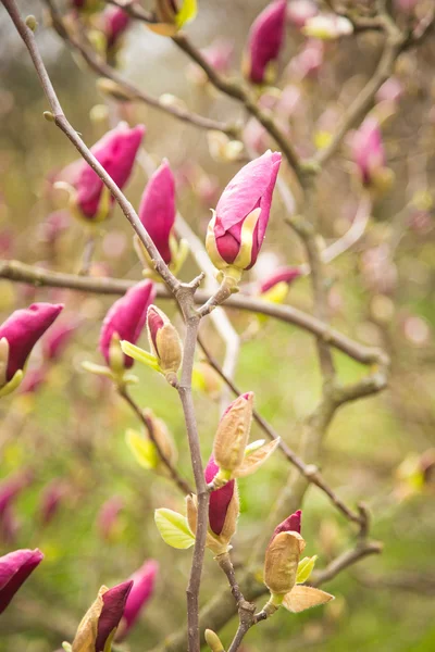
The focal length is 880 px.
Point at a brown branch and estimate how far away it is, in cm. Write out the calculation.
Location: (285, 448)
Edge pixels: (198, 339), (363, 522)
Size in pixels = sqrt((363 - 198)^2 + (522 - 339)^2) = 246 px
Real size: about 14.0 cm
Distance from the camera = focal length * real size / size in pixels = 880 * 14.0 / 246 = 50.1 cm
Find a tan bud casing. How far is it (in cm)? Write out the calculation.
Location: (283, 562)
Edge pixels: (275, 592), (290, 531)
Size in pixels = sqrt((290 - 275)^2 + (592 - 531)^2) = 63 px
Real size: about 2.7 cm
Distance from the camera = focal length * real size / size in pixels = 880 * 2.7 / 63 = 37.7 cm
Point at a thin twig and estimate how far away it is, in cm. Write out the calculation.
Location: (154, 441)
Edge pixels: (121, 387), (187, 493)
Size in pixels = sqrt((187 - 121)^2 + (493 - 387)^2) = 125 px
Real size: about 7.7 cm
Distance from the camera = focal length * real size / size in pixels = 880 * 7.7 / 125 = 54.2 cm
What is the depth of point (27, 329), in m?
0.44
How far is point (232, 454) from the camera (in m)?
0.36
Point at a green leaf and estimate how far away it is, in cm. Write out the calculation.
Location: (174, 528)
Edge pixels: (157, 510), (189, 547)
Size in pixels = sqrt((189 - 157)^2 + (547 - 510)^2) = 49 px
Real size: about 2.2 cm
Distance from the camera = focal length * real size / size in pixels = 880 * 2.2 / 49 = 39.5 cm
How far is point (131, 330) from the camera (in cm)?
47.5
